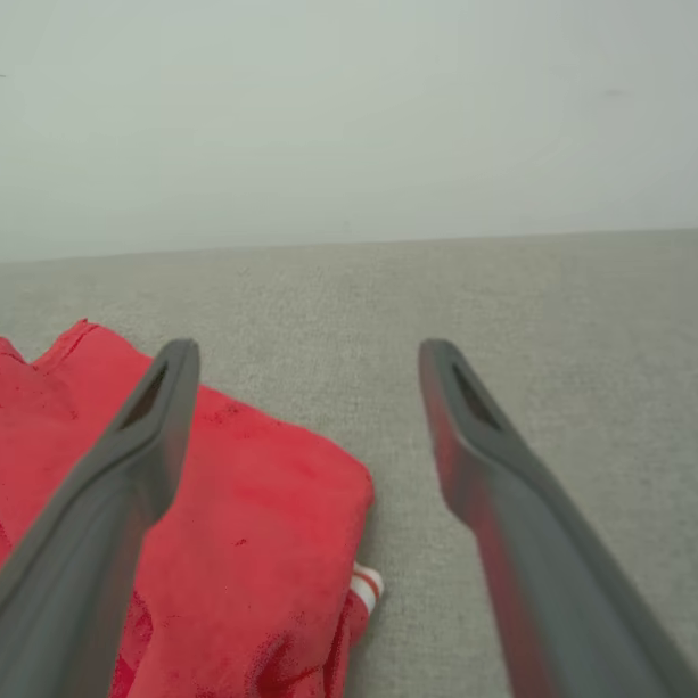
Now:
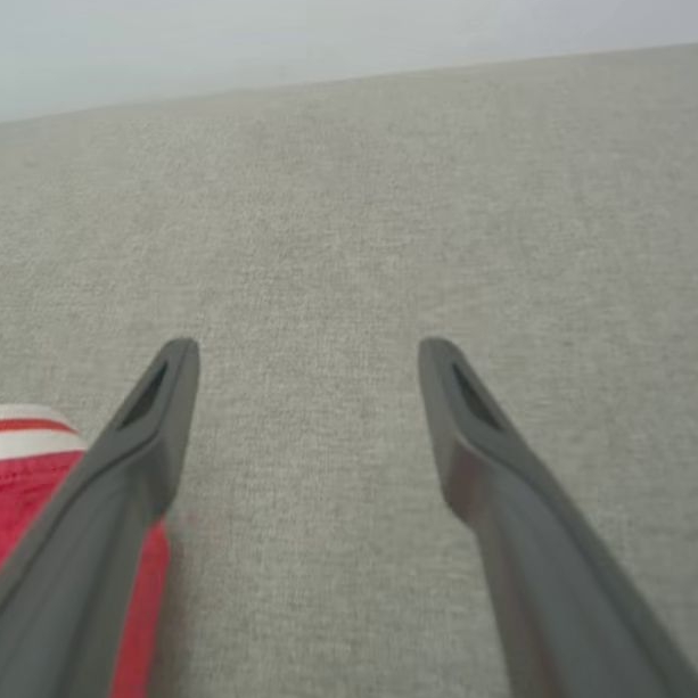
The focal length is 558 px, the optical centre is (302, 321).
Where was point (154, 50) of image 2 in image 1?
[239, 202]
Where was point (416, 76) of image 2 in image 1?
[480, 243]
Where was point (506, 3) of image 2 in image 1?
[547, 182]
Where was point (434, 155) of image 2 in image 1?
[507, 312]
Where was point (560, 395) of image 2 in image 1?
[644, 526]
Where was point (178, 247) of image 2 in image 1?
[291, 377]
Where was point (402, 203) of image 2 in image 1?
[485, 351]
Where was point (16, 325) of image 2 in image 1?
hidden
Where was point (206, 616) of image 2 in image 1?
out of view
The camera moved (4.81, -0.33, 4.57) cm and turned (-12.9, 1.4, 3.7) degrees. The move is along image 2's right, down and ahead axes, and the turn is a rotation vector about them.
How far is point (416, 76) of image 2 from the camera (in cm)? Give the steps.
Match in image 1: (480, 243)
Lens distortion: small
Without the rotation = (480, 243) rotated by (12.9, -1.4, -3.7) degrees = (466, 98)
Shift in x = 466 - 416 = 50 px
Pixels from centre = 466 - 302 = 164 px
Depth = (focal length × move right - pixels from centre × move ahead) / shift = (558 × 4.81 - 164 × 4.57) / 50 = (2683.98 - 749.48) / 50 = 1934.5 / 50 = 38.7 cm
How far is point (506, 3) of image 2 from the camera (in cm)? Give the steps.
Match in image 1: (547, 182)
Lens distortion: small
Without the rotation = (547, 182) rotated by (12.9, -1.4, -3.7) degrees = (538, 23)
Shift in x = 538 - 506 = 32 px
Pixels from centre = 538 - 302 = 236 px
Depth = (focal length × move right - pixels from centre × move ahead) / shift = (558 × 4.81 - 236 × 4.57) / 32 = (2683.98 - 1078.52) / 32 = 1605.46 / 32 = 50.2 cm
